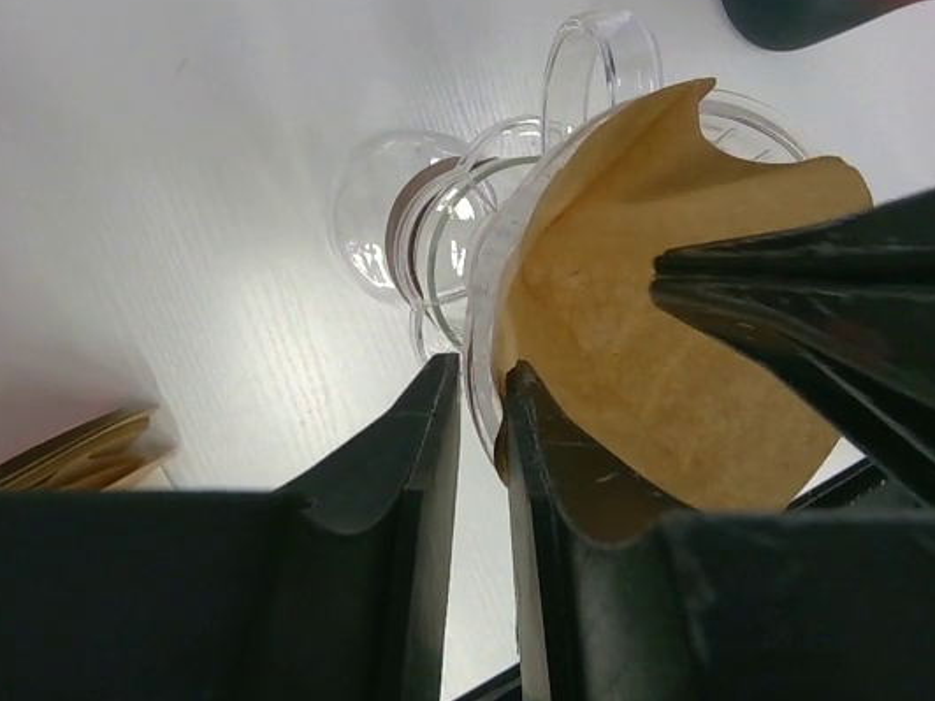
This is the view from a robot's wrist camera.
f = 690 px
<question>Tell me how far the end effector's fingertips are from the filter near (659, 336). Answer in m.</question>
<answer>0.045 m</answer>
